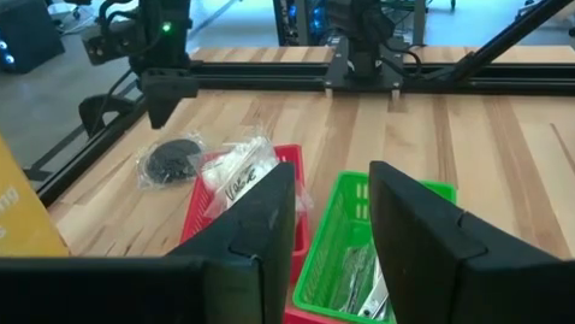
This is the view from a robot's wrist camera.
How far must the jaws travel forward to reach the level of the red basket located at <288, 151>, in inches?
12.1 in.

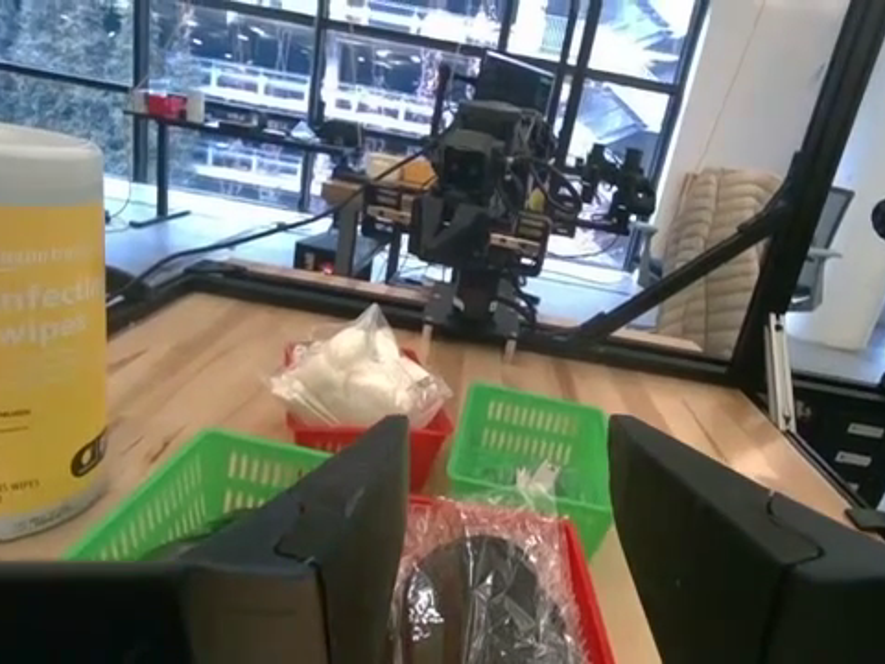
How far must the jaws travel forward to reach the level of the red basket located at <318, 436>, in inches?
9.8 in.

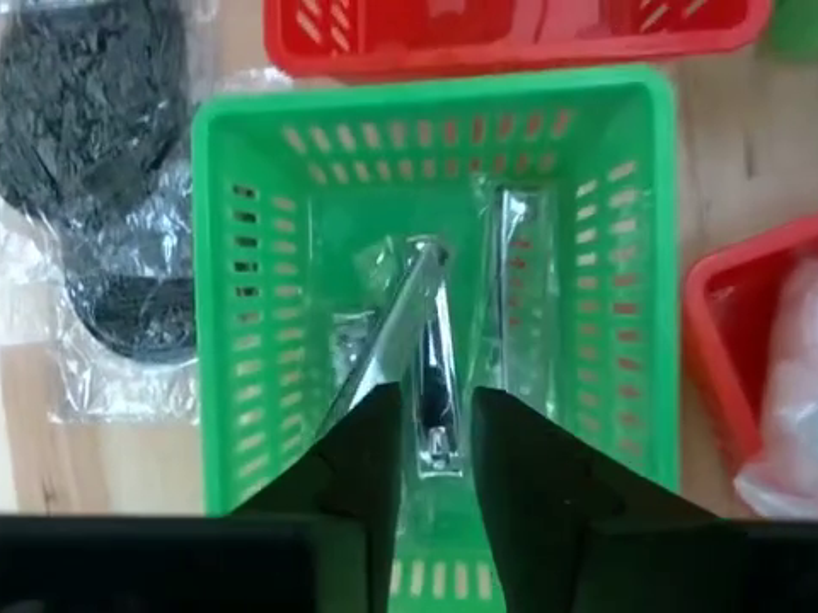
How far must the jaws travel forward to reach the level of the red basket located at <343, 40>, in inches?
3.7 in.

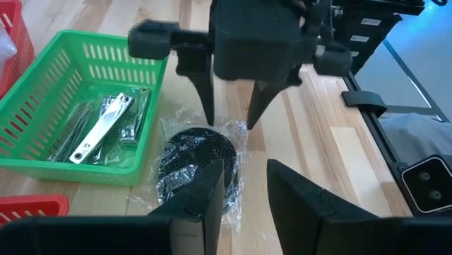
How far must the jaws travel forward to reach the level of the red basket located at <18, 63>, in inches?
5.1 in.

